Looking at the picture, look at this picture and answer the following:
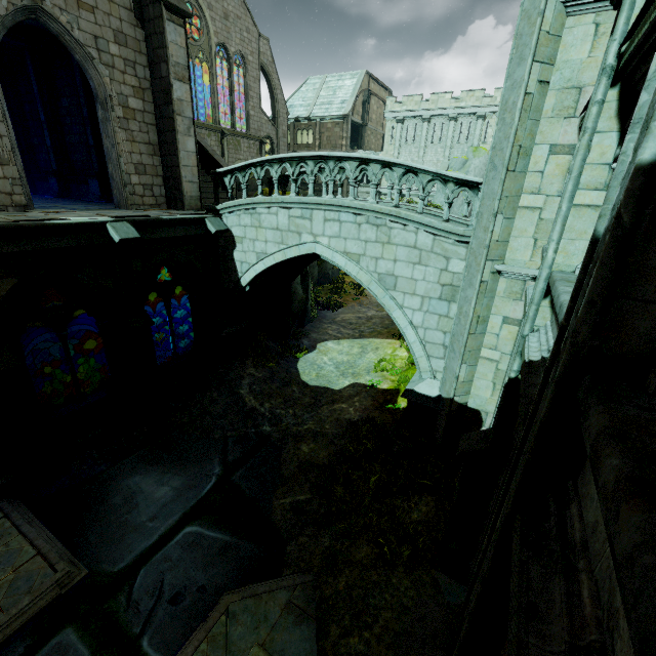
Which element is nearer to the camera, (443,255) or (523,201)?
(523,201)

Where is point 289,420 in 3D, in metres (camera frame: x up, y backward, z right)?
(-3.19, -11.30, -1.32)

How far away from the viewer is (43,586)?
620cm

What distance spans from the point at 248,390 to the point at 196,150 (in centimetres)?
913

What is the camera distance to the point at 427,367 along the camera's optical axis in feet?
31.5

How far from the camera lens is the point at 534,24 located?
584 centimetres

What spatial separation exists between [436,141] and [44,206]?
140 ft

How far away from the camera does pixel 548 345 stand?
3.82 meters

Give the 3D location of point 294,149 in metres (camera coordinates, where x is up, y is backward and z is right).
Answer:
(26.11, -47.88, -4.86)

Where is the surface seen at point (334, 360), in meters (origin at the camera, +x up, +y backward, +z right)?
(-1.48, -14.99, 0.30)

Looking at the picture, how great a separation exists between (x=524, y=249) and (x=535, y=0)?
437 cm

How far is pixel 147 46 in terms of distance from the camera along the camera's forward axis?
35.8 ft

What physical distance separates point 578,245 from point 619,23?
2.22 m

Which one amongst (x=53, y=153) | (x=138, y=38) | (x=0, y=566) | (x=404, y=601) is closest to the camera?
(x=404, y=601)

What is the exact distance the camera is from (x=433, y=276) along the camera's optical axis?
28.6 feet

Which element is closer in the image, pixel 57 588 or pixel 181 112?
pixel 57 588

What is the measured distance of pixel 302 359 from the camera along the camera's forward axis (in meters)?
14.9

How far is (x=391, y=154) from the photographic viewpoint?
1735 inches

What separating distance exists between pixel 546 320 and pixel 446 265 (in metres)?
4.22

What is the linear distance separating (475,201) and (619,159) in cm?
688

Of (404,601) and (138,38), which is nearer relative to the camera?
(404,601)

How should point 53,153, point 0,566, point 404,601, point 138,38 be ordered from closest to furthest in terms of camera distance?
point 404,601
point 0,566
point 138,38
point 53,153

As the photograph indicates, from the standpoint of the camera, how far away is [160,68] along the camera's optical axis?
10.9 m
